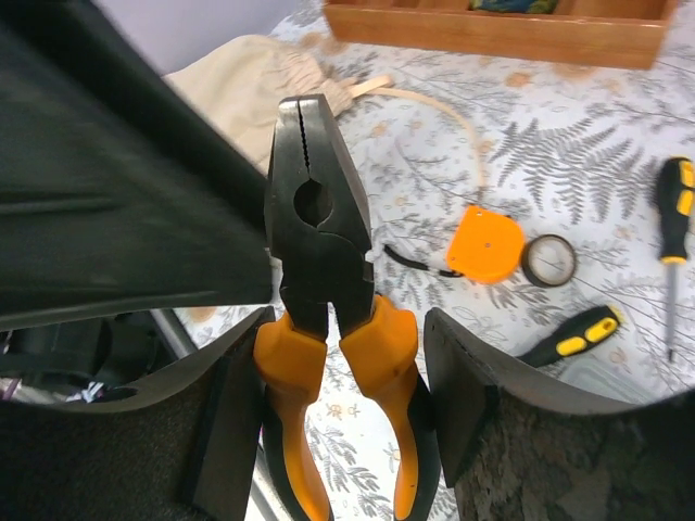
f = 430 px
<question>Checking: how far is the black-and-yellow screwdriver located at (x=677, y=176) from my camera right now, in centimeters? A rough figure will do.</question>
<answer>31 cm</answer>
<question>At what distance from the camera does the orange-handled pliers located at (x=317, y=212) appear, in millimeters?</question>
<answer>96 mm</answer>
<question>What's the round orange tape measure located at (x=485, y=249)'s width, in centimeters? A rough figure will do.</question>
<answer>6 cm</answer>
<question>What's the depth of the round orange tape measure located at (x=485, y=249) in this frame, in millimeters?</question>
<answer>349 mm</answer>
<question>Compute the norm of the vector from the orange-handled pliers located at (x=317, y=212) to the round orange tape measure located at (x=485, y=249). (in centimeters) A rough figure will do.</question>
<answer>28 cm</answer>
